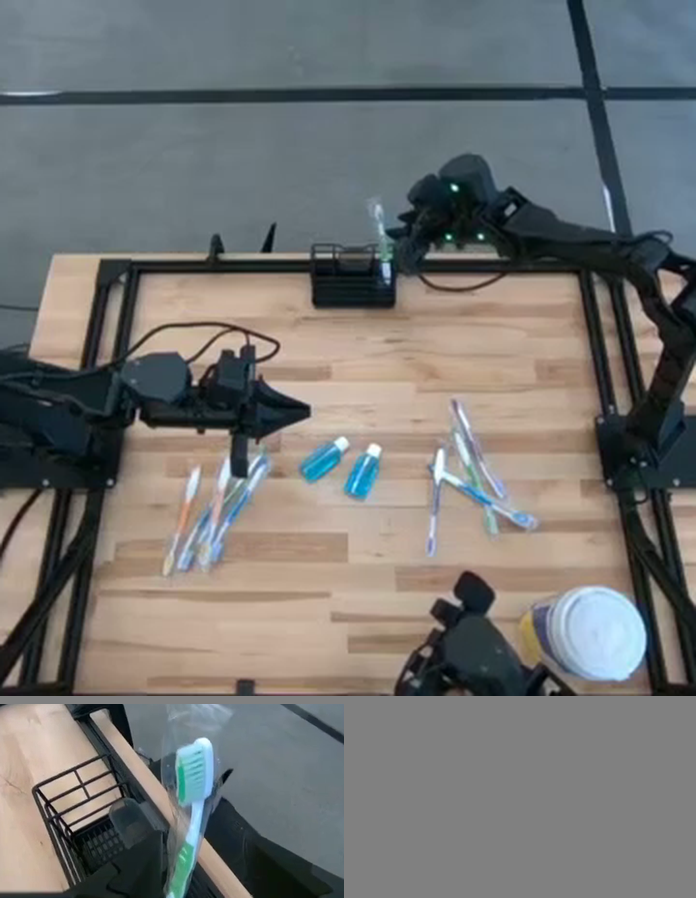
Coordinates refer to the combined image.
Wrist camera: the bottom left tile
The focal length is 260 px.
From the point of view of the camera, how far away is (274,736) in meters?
1.577

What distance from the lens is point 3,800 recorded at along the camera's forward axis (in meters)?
0.341

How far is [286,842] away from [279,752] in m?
0.585

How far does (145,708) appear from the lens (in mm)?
1823

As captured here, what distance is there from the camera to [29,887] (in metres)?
0.272

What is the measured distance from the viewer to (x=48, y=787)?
0.348 m

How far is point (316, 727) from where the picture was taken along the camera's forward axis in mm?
1596

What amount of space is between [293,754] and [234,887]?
1440 millimetres

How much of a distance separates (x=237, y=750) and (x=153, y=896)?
1.539m

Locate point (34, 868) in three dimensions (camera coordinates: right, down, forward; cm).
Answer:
(-14.8, 7.4, 28.4)

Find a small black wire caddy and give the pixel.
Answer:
[77,809]

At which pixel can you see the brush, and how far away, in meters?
(195, 821), 0.137 meters

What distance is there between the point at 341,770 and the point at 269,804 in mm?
483

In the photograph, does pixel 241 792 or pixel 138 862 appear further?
pixel 241 792

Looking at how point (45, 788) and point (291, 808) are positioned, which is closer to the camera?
point (45, 788)

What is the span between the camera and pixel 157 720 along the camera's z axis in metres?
1.739

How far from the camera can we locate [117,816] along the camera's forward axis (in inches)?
8.13

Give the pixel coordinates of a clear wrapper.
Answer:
[190, 781]

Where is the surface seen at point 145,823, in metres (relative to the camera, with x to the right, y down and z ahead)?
(-0.021, 0.018, 0.203)

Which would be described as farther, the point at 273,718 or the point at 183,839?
the point at 273,718
